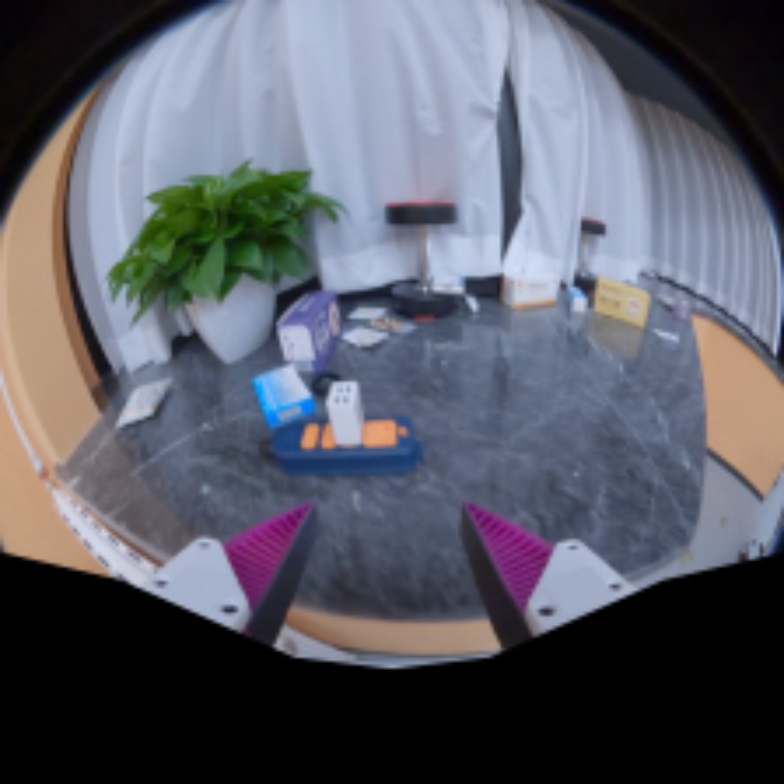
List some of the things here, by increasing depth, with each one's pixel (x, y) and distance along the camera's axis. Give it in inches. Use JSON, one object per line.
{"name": "white block", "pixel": [344, 397], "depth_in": 12.2}
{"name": "blue toy boat", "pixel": [309, 446], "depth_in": 13.1}
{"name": "green potted plant", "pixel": [215, 246], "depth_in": 14.6}
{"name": "blue and white box", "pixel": [285, 397], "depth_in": 16.8}
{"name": "white packet", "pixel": [145, 400], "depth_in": 17.5}
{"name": "purple box", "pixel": [306, 330], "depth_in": 18.8}
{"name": "white packet", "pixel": [369, 337], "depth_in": 24.3}
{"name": "yellow box", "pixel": [624, 302], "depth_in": 25.4}
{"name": "black round stool", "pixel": [418, 299], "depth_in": 26.3}
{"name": "blue and white box", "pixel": [579, 302], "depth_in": 27.6}
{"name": "white cardboard box", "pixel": [540, 288], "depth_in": 28.8}

